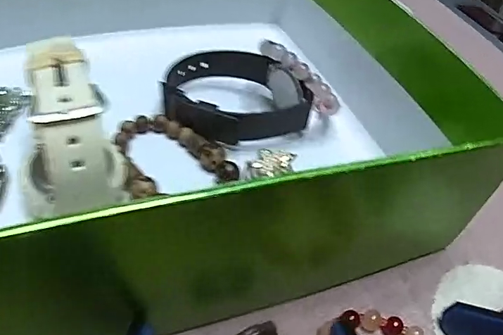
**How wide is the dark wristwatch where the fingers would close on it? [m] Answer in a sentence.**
The physical width of the dark wristwatch comes out to 0.070 metres.

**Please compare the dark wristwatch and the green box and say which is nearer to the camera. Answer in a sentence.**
From the camera's viewpoint, the closer of the dark wristwatch and the green box is the green box.

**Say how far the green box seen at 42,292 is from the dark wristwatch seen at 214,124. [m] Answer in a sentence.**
Taking depth into account, the green box seen at 42,292 and the dark wristwatch seen at 214,124 are 0.125 metres apart.

